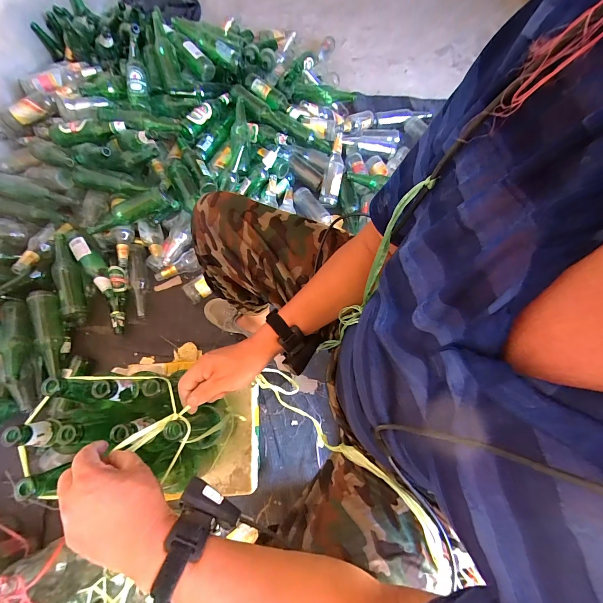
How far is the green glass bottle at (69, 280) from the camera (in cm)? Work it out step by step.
Opposite edges: (56, 234), (80, 325)
Physical size ≈ 28.6 cm
Apparent size = √((80 − 56)² + (325 − 234)²) = 94 px
Focal length ≈ 300 px
Distance = focal length × physical size / apparent size = 300 × 28.6 / 94 = 91.3 cm
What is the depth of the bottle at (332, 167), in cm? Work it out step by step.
Opposite edges: (341, 134), (326, 206)
Physical size ≈ 28.2 cm
Apparent size = √((341 − 326)² + (206 − 134)²) = 74 px
Distance = focal length × physical size / apparent size = 300 × 28.2 / 74 = 114.3 cm
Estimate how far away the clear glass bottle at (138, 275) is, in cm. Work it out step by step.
Opposite edges: (137, 242), (139, 318)
Physical size ≈ 25.6 cm
Apparent size = √((139 − 137)² + (318 − 242)²) = 76 px
Distance = focal length × physical size / apparent size = 300 × 25.6 / 76 = 101.1 cm
